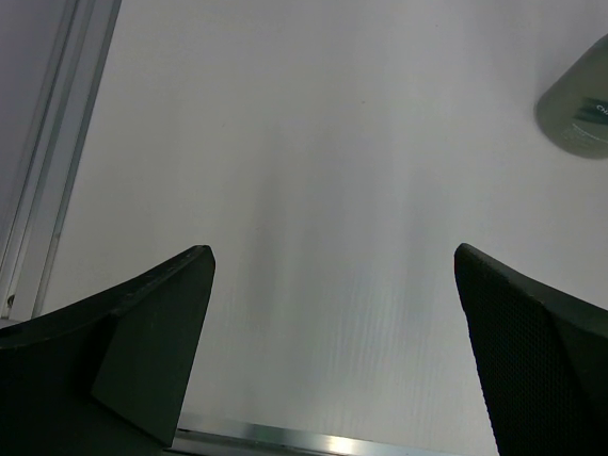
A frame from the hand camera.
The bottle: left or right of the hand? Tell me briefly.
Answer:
Relative to the gripper, the bottle is on the right.
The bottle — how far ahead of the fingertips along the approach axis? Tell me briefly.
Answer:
Along the gripper's pointing direction, the bottle lies ahead of the fingertips by 6.8 in.
